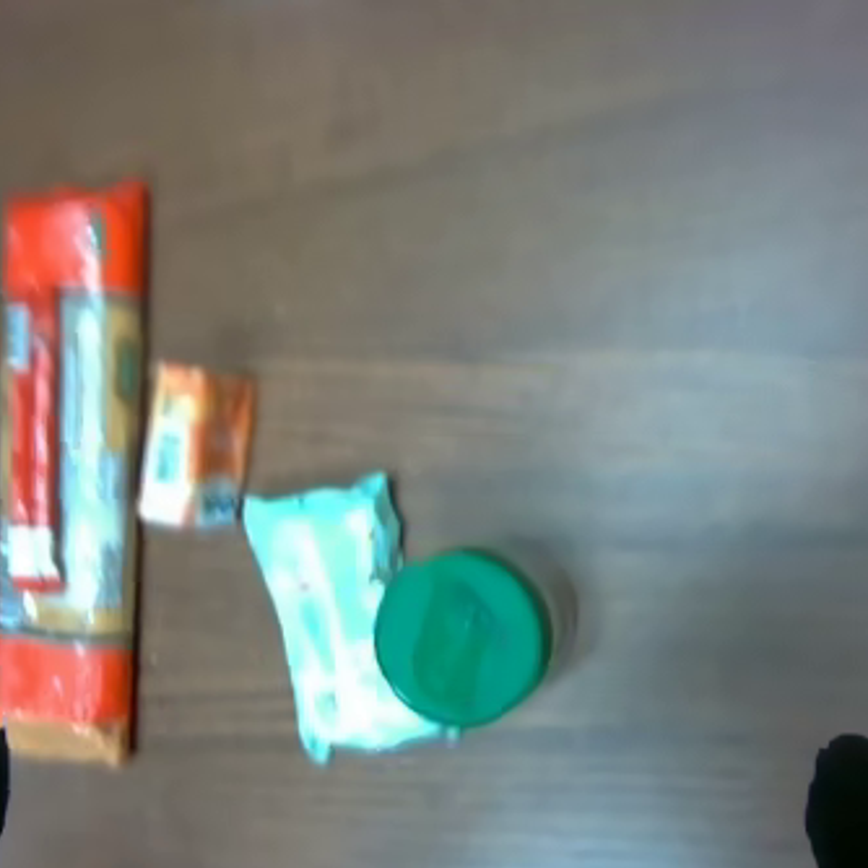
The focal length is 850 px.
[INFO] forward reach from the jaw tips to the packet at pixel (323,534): 0.28 m
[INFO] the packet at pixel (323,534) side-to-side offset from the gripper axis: left: 0.04 m
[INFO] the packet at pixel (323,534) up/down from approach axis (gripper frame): down: 0.12 m
